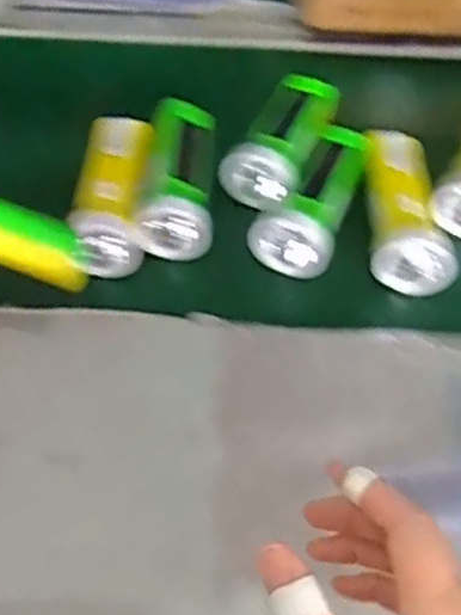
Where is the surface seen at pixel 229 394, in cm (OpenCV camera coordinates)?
(0.0, 5.9, 49.4)

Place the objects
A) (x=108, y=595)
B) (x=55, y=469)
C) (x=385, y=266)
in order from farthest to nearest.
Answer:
(x=385, y=266) → (x=55, y=469) → (x=108, y=595)

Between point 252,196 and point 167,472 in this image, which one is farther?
point 252,196

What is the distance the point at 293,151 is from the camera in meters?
0.621

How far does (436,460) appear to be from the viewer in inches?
18.17

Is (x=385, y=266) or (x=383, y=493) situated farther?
(x=385, y=266)

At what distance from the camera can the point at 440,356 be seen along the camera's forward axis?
20.37 inches

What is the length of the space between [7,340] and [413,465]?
0.288 metres

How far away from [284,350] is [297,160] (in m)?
0.190

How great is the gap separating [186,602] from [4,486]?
0.444 ft

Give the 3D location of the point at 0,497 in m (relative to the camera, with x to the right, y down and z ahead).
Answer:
(-0.141, 0.117, 0.451)

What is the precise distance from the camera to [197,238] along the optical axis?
58.7 centimetres

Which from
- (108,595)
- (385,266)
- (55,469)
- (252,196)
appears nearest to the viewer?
(108,595)

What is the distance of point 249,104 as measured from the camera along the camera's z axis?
27.05 inches

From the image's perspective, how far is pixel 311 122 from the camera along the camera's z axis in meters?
0.652

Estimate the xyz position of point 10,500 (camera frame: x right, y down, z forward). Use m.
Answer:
(-0.135, 0.119, 0.451)

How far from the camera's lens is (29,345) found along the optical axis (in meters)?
0.520

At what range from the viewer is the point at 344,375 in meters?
0.494

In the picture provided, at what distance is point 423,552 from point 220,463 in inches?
8.23

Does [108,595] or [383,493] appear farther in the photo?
[108,595]

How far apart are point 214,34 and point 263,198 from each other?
277 millimetres

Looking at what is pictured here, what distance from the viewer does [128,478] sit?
46.9cm

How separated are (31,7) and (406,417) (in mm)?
598
